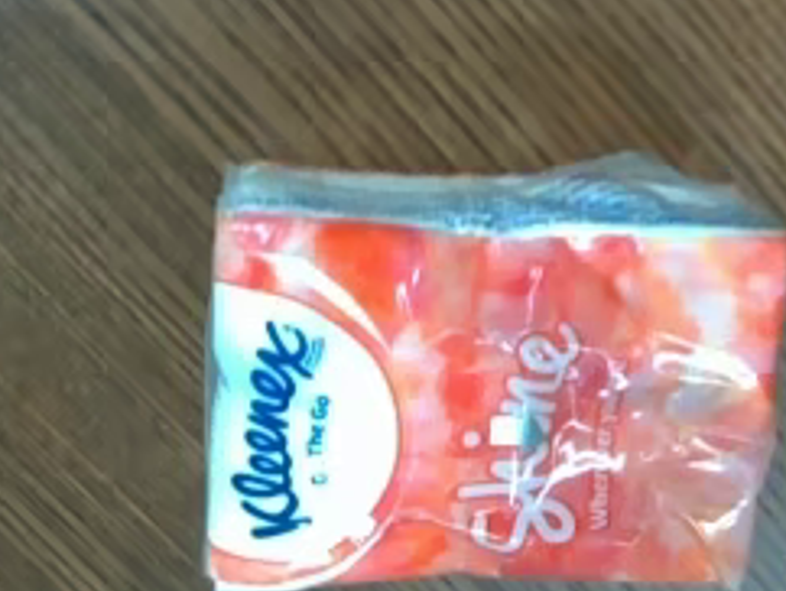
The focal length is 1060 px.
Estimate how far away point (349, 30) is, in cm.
15.3
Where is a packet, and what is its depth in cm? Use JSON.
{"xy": [492, 339], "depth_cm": 12.7}
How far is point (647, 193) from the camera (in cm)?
14.0
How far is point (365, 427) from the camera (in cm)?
12.7
